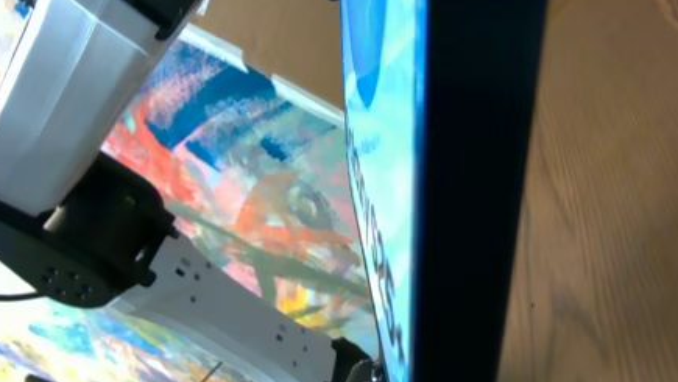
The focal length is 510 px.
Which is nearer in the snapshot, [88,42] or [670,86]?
[88,42]

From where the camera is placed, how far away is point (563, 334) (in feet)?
1.42

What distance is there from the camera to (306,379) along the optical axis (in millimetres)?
450

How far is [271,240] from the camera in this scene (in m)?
1.20

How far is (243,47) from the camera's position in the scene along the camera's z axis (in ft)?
2.97

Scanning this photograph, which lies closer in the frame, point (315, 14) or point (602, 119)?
point (602, 119)

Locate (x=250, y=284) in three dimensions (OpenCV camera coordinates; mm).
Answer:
(-224, 240, 1307)

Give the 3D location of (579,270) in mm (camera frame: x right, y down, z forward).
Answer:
(224, 74, 451)

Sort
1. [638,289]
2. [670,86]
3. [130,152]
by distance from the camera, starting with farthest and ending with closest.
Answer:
[130,152] → [670,86] → [638,289]

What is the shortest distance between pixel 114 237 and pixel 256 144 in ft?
2.19

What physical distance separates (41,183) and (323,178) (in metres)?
0.75

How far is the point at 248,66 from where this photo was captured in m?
0.93

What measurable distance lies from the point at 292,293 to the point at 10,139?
1042 mm

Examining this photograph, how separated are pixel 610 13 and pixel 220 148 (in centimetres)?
74.0

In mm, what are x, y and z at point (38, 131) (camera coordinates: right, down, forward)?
(-173, -34, 309)

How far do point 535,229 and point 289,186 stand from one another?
0.63 metres

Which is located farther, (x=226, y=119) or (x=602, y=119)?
(x=226, y=119)

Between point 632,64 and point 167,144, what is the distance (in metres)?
0.86

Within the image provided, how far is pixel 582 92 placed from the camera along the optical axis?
1.931ft

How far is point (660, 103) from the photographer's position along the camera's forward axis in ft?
1.49

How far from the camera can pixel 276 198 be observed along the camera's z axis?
3.663ft

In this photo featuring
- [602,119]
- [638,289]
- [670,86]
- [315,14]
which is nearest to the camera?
[638,289]

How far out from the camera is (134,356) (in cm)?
160.1
